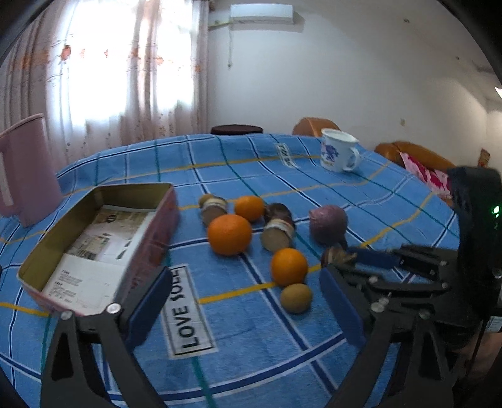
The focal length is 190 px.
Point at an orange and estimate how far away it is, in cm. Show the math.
Pixel: (229, 233)
Endpoints: (207, 234), (251, 234)
Size in the image = 251 − 207 = 44 px
Actual size ≈ 4.5 cm
Depth = focal length × actual size / size in the image = 190 × 4.5 / 44 = 19.4 cm
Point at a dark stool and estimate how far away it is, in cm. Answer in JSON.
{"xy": [225, 129], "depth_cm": 199.4}
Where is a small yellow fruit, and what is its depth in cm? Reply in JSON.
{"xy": [295, 296], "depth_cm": 14.0}
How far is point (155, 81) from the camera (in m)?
1.18
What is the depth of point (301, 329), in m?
0.13
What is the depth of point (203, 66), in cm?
180.4
